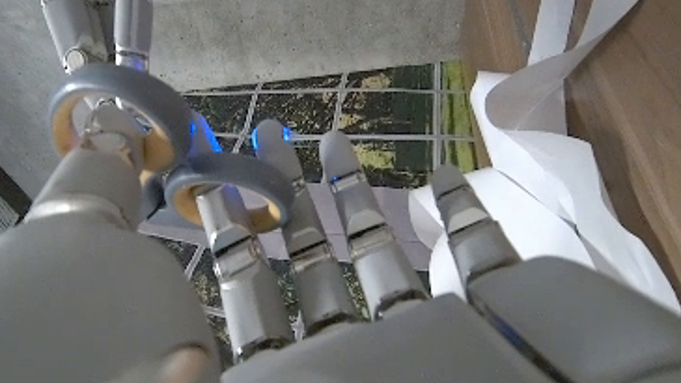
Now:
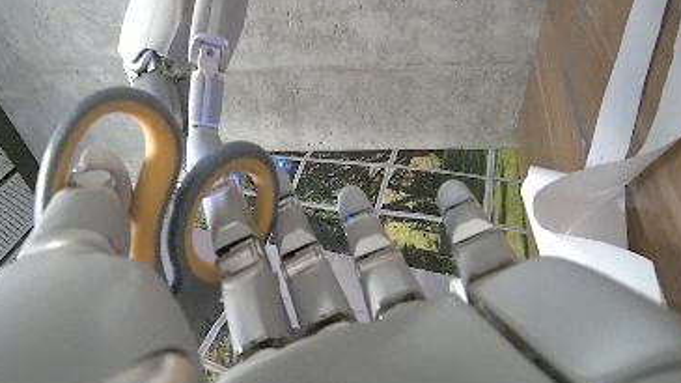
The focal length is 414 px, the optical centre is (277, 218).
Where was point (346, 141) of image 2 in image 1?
[295, 68]
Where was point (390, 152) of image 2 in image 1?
[341, 76]
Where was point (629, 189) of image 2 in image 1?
[568, 82]
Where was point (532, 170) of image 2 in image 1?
[480, 76]
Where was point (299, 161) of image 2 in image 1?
[251, 94]
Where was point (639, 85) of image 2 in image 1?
out of view
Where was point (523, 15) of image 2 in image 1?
out of view
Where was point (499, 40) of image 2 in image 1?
out of view
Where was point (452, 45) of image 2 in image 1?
out of view
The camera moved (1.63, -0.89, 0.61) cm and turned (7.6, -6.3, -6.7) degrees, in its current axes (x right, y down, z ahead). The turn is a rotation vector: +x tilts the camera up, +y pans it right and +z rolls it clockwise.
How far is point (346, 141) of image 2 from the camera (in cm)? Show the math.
In image 1: (295, 68)
Lens distortion: small, but non-square pixels can throw off triangulation
Depth ≈ 104.1 cm
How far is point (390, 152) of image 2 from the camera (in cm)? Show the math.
In image 1: (341, 76)
Lens distortion: small, but non-square pixels can throw off triangulation
Depth ≈ 95.1 cm
